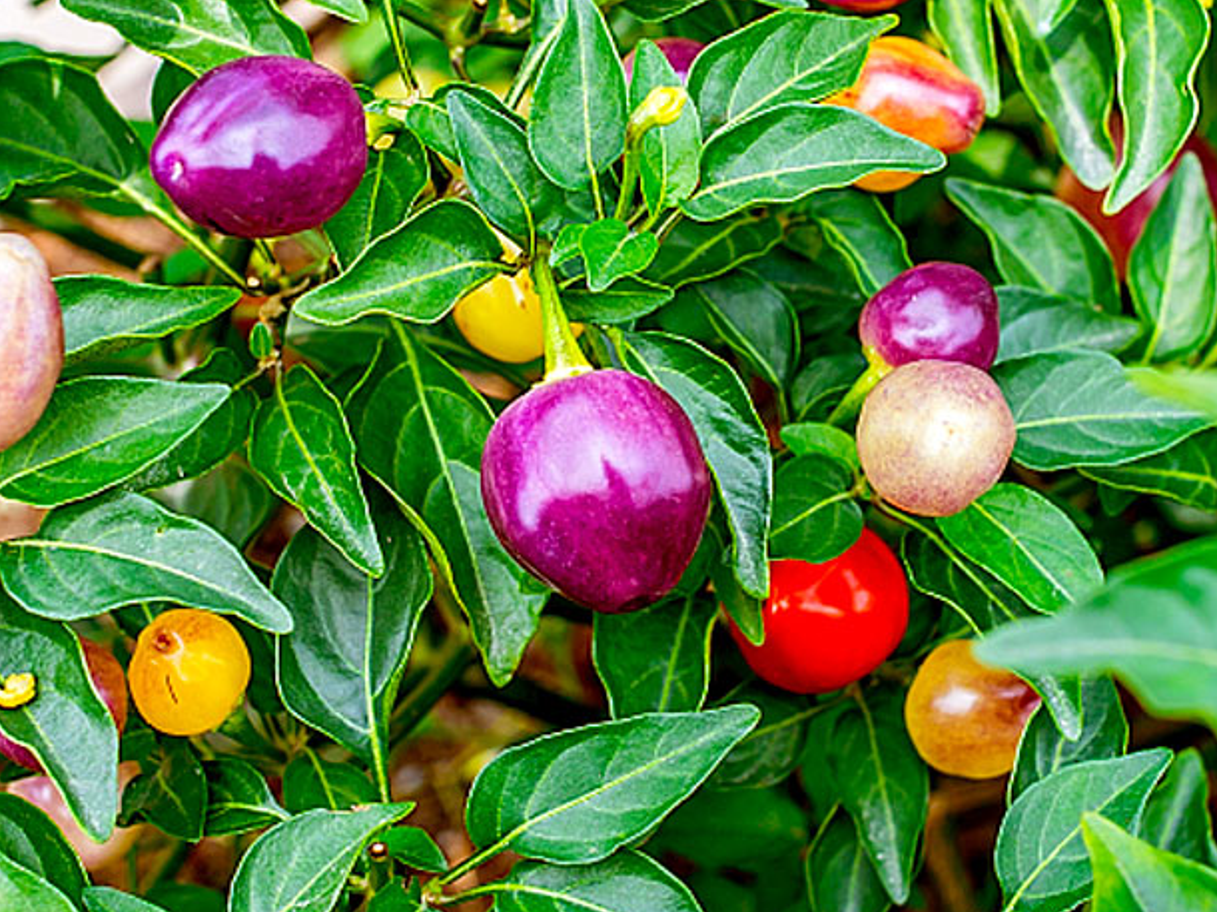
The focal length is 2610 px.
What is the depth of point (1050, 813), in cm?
24.2
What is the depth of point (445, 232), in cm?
23.6
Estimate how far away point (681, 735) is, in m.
0.237
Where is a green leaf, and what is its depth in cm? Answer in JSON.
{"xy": [447, 489], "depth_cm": 25.8}
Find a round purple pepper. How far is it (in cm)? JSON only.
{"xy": [597, 487], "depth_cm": 22.3}
